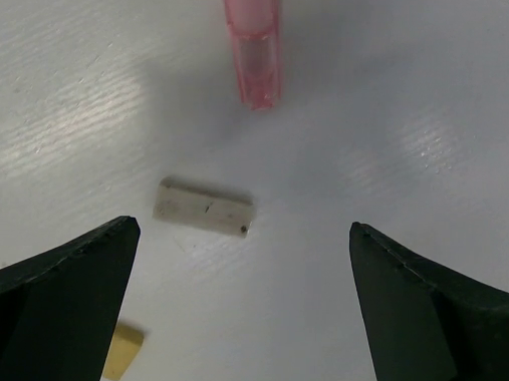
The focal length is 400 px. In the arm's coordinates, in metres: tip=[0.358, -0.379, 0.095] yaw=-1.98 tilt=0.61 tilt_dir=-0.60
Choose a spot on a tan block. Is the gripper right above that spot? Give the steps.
Tan block: pixel (126, 344)
Where the gripper would land: (229, 176)
Gap right in the picture ≈ -0.065 m
Gap up in the picture ≈ -0.103 m
Picture right, in the arm's axes = (cos(yaw), sin(yaw)) = (cos(-1.98), sin(-1.98)) = (-0.398, -0.917)
Picture up, in the arm's axes = (-sin(yaw), cos(yaw)) = (0.917, -0.398)
Move = gap right × picture right + gap up × picture up = -0.065 × (-0.398, -0.917) + (-0.103) × (0.917, -0.398) = (-0.069, 0.101) m
Target = tip + move = (0.358, -0.379) + (-0.069, 0.101) = (0.289, -0.278) m
Distance to move = √((-0.069)² + 0.101²) = 0.122 m
Lined up (within 0.02 m)? 0.122 ≥ 0.02, so no
